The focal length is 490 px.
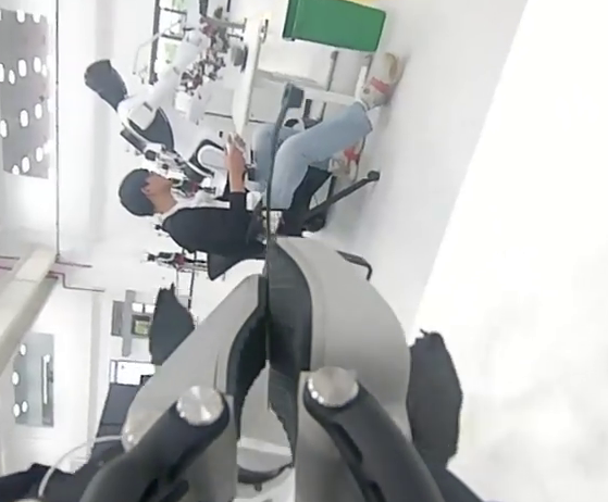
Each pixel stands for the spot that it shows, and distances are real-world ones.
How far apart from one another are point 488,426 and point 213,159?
2667mm

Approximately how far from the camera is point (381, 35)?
2555 millimetres

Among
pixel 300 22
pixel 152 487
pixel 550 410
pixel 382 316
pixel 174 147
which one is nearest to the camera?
pixel 152 487

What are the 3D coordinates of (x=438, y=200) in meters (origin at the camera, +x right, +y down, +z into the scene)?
(0.472, -0.176, 1.794)

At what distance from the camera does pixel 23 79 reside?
6.105 metres

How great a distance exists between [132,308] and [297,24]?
202.51 inches

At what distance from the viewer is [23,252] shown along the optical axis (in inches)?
262.81

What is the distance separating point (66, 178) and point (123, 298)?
72.50 inches

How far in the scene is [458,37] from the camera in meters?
1.826

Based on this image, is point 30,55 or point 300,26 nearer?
point 300,26

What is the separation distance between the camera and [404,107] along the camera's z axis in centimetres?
217.8

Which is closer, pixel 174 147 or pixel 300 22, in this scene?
pixel 300 22

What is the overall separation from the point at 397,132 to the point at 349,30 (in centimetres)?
69.6

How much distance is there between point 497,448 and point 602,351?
0.372ft

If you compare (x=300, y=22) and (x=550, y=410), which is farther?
(x=300, y=22)

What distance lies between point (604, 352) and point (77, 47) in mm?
7230

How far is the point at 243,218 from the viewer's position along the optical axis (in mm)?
2319

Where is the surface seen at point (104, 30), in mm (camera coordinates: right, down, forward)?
(-2630, -2863, 6222)

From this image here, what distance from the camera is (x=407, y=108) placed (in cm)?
214.0

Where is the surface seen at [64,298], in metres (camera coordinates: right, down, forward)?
(-3.364, 0.670, 6.456)

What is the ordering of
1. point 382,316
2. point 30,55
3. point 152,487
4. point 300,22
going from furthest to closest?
point 30,55 > point 300,22 > point 382,316 > point 152,487

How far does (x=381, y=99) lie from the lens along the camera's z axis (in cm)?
235.4

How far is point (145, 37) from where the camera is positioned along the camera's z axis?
6.333 metres
